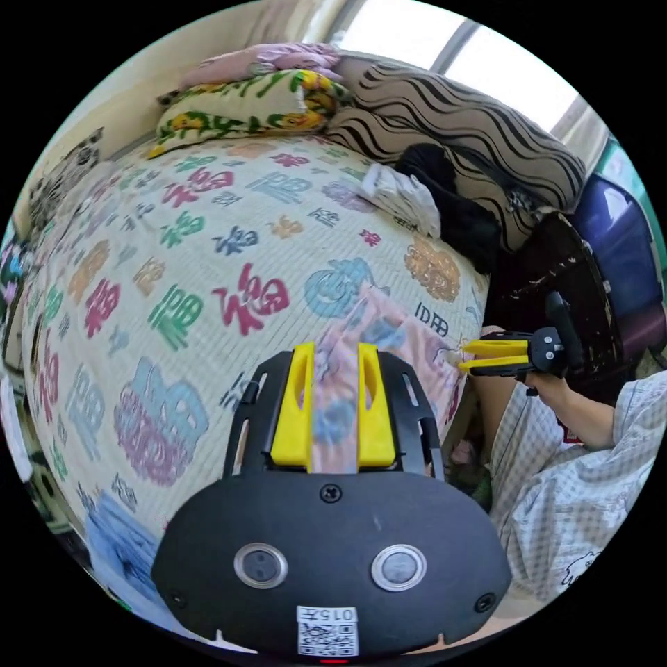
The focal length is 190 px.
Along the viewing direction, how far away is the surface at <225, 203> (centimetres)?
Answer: ~31.2 centimetres
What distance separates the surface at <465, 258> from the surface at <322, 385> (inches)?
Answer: ~20.7 inches
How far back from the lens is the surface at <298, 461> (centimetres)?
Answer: ~6.0 centimetres
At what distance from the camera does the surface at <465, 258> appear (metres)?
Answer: ~0.455 metres
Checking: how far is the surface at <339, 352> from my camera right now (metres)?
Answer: ~0.269 metres
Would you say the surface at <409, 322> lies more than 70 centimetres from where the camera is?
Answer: no
